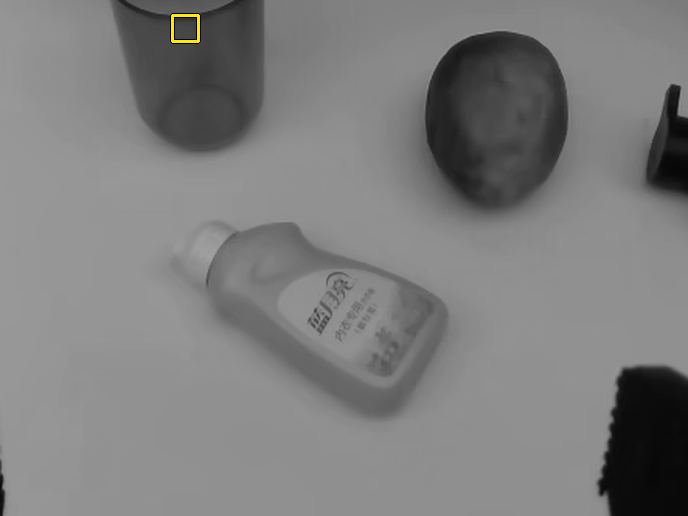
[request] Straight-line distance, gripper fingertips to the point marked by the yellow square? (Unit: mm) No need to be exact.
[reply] 283
